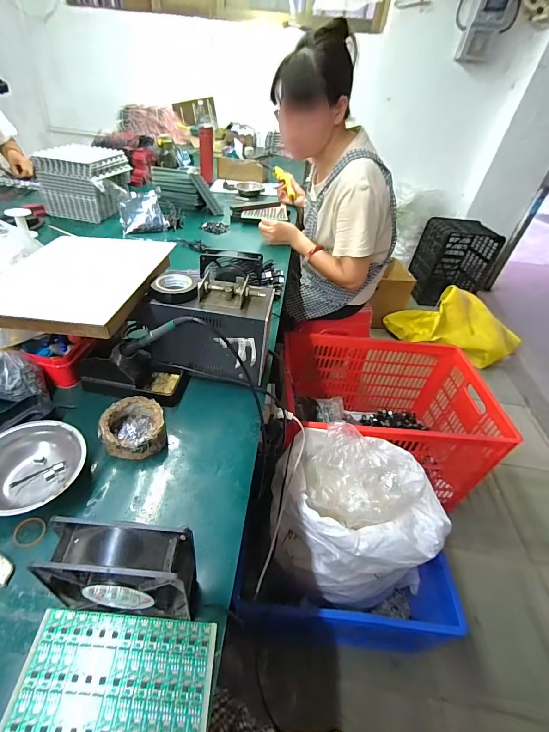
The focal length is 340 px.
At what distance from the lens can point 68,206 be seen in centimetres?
111.8

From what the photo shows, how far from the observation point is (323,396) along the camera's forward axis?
4.856 feet

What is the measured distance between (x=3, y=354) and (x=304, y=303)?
93.2 centimetres

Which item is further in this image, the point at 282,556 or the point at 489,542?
the point at 489,542

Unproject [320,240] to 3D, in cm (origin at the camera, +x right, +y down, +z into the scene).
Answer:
(13.4, -38.6, 110.0)

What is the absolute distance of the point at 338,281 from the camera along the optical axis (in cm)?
111.1

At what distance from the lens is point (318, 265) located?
112.2cm

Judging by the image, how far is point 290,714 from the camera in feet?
2.453

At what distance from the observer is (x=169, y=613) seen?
0.301 meters

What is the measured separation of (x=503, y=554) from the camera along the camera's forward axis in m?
1.179

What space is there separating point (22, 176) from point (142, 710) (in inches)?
70.21

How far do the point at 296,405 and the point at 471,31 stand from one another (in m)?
2.323

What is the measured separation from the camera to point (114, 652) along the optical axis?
0.285 metres

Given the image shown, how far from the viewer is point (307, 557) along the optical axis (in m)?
0.756

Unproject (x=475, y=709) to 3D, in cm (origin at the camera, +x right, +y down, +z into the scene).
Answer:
(49.9, 86.0, 85.4)

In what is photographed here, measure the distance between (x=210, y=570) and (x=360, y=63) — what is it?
9.479ft

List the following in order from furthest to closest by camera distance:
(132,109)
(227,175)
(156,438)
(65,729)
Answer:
(132,109), (227,175), (156,438), (65,729)

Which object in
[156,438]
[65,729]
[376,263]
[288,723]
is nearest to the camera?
[65,729]

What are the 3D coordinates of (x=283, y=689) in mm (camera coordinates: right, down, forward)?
(20, 764, 769)

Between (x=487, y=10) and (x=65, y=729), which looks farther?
(x=487, y=10)

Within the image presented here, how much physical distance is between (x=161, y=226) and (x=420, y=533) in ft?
3.714

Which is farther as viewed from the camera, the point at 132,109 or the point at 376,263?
the point at 132,109

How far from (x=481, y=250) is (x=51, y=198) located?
248.0 cm
